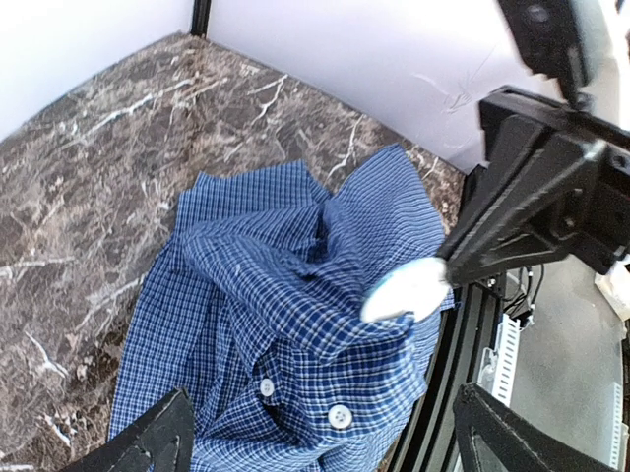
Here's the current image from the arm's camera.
Operator: the depth at the spot at column 244, row 184?
(A) 41.8 inches (B) 16.9 inches (C) 65.7 inches (D) 26.5 inches
Robot: (B)
Operator: how far between the spot at column 244, row 184 and the spot at column 61, row 72
(A) 30.4 inches (B) 15.8 inches
Robot: (B)
Operator: Is the spot at column 526, row 343 at less than 38 inches from the camera?
(A) No (B) Yes
Robot: (B)
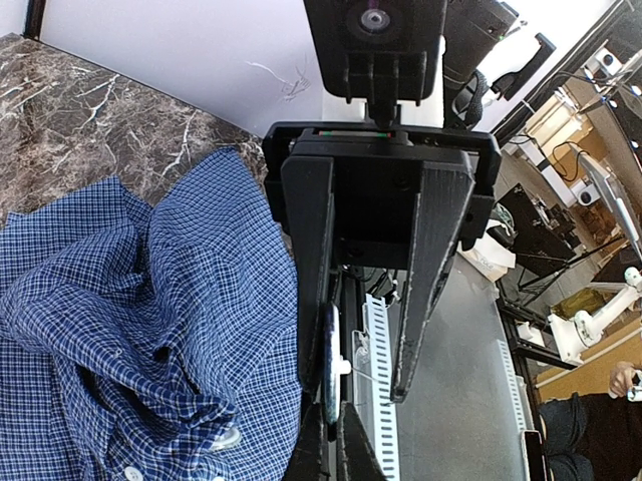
Operator: the depth at the spot at column 240, row 185?
(A) 16.6 inches (B) 36.0 inches (C) 7.7 inches (D) 77.7 inches
Robot: (A)
Operator: how far between the spot at column 89, row 401 and the spot at column 59, row 257
(A) 5.6 inches (B) 10.8 inches
Robot: (A)
Operator: Is the spot at column 318, row 411 at less than 1.9 inches from the camera?
(A) Yes (B) No
Robot: (B)
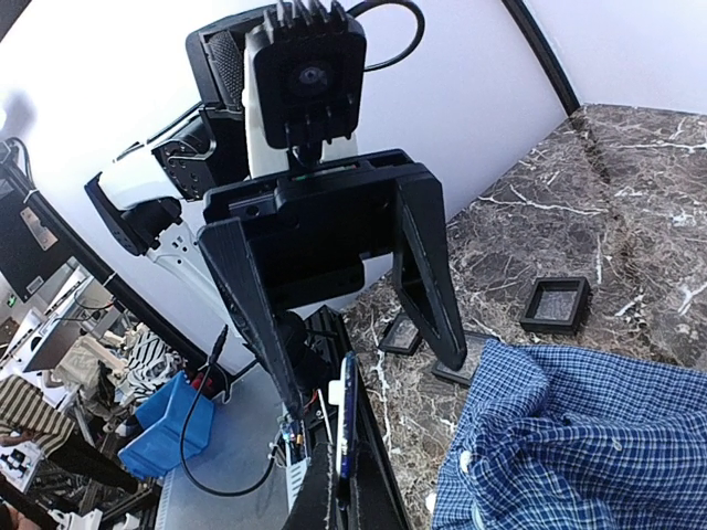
Operator: the depth at the spot at column 102, row 394?
(A) 69.6 inches (B) 270.1 inches (C) 171.9 inches (D) 109.4 inches
Robot: (D)
Operator: how far between the spot at column 407, row 455 and the spot at column 506, row 477
(A) 2.6 inches (B) 23.0 inches (C) 5.4 inches (D) 11.2 inches
Robot: (D)
Operator: Is the spot at column 504, row 387 at less than 30 inches from the camera?
(A) Yes (B) No
Robot: (A)
